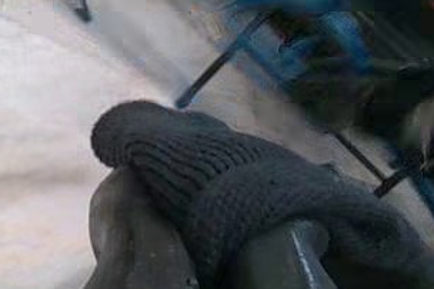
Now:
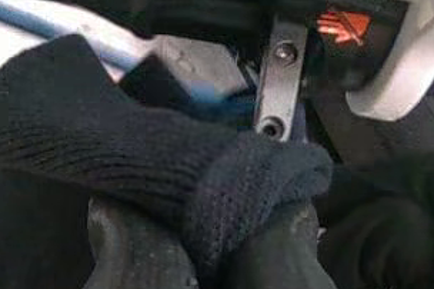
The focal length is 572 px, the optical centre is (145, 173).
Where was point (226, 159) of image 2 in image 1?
on the gripper
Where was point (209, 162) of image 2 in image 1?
on the gripper
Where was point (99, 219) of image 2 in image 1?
on the gripper
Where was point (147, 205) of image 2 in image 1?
on the gripper
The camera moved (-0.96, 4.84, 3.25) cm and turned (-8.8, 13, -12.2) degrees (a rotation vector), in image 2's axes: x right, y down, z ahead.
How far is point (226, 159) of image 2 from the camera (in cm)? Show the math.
In image 1: it moves with the camera, so can't triangulate
Depth by eye ≈ 7.5 cm
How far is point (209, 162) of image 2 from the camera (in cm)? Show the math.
In image 1: it moves with the camera, so can't triangulate
Depth by eye ≈ 7.5 cm
